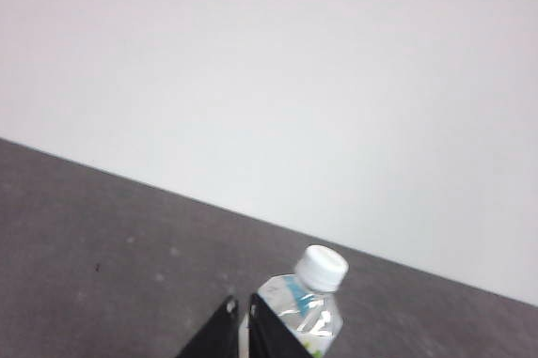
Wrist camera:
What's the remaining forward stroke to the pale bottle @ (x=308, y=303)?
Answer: Something like 0.138 m.
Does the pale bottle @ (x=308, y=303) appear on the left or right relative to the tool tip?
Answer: Right, I think.
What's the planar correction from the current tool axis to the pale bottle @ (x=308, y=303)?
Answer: Move 0.042 m to the right and 0.090 m down.
